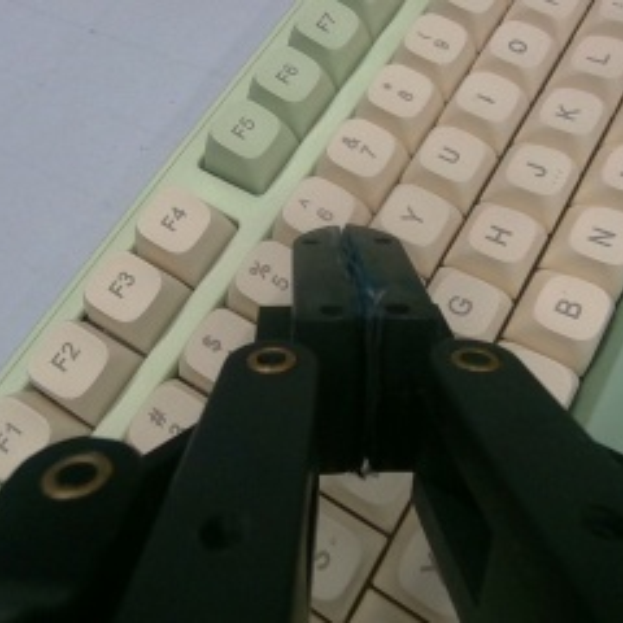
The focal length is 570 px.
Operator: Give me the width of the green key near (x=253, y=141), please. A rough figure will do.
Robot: Around 18 mm across.
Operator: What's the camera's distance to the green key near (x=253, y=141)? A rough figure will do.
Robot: Approximately 134 mm.
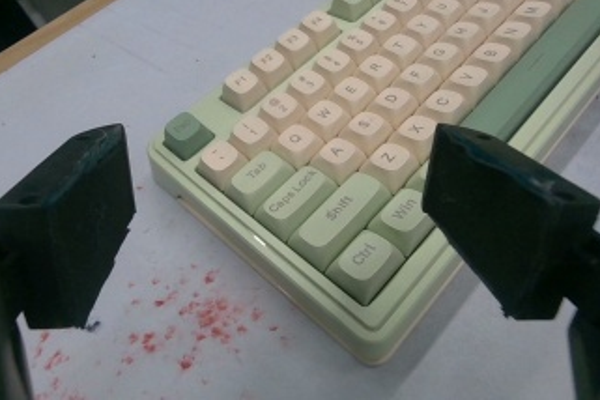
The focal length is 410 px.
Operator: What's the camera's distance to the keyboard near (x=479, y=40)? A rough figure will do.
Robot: Approximately 195 mm.
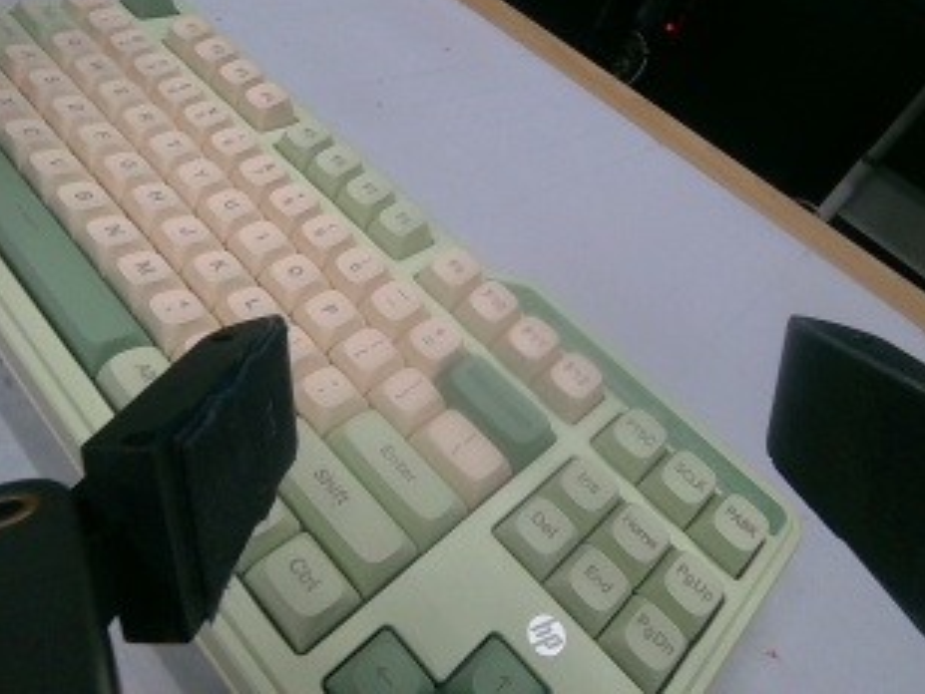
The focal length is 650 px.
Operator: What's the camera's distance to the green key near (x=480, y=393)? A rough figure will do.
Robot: Approximately 197 mm.
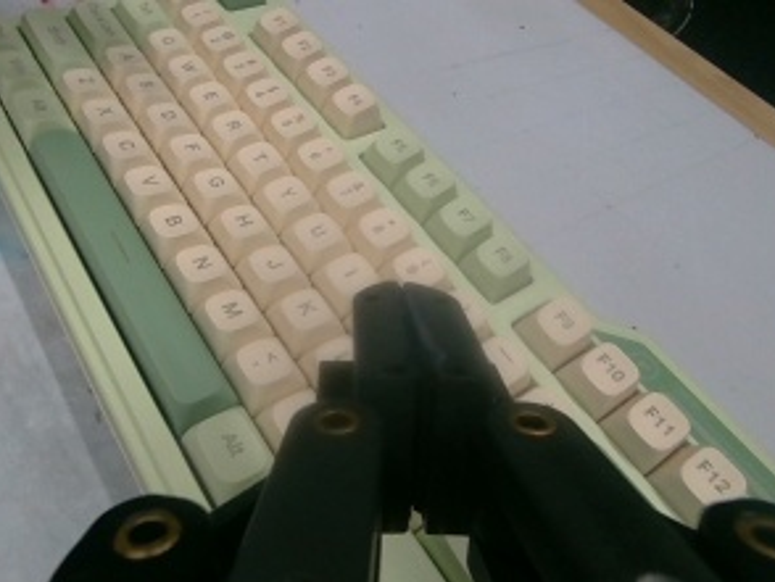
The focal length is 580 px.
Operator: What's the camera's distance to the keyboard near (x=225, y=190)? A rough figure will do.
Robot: Approximately 187 mm.
